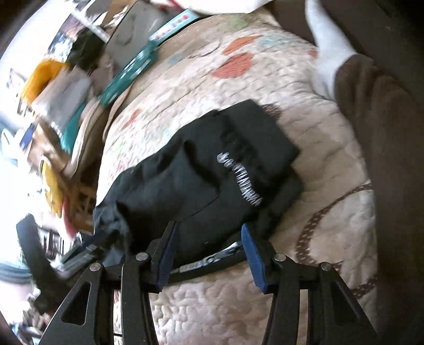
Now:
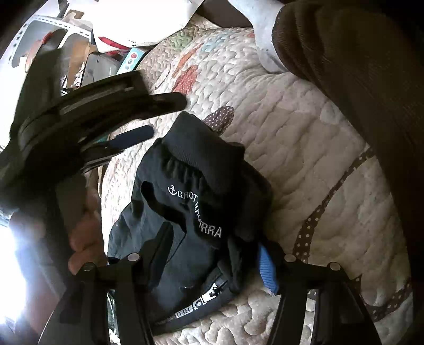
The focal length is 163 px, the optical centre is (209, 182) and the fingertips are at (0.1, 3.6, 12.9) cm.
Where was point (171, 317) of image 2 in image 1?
[174, 270]
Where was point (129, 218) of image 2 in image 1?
[150, 169]
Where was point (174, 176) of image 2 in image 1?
[231, 148]
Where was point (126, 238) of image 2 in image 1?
[136, 187]
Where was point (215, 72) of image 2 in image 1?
[270, 70]
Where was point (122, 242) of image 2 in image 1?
[129, 190]
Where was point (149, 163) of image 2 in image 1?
[204, 128]
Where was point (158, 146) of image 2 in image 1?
[218, 117]
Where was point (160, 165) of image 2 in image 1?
[220, 133]
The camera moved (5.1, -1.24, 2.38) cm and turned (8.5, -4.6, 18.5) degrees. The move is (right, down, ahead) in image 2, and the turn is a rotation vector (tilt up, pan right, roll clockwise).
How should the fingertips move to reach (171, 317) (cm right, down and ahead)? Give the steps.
Match in image 1: (174, 270)
Lens distortion: too large to triangulate
Estimated depth ~ 12.9 cm
Right of the camera ~ -4.1 cm
Down from the camera ~ 14.6 cm
From the fingertips = (right, down, depth) - fingertips = (-4.1, 14.6, 12.9) - (0.1, 3.6, 12.9) = (-4.2, 11.0, 0.0) cm
Between the fingers? no
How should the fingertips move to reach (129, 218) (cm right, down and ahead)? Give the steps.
Match in image 1: (150, 169)
Lens distortion: too large to triangulate
Estimated depth ~ 21.3 cm
Right of the camera ~ -11.6 cm
Down from the camera ~ 5.2 cm
From the fingertips = (right, down, depth) - fingertips = (-11.6, 5.2, 21.3) - (0.1, 3.6, 12.9) = (-11.7, 1.6, 8.4) cm
Between the fingers? no
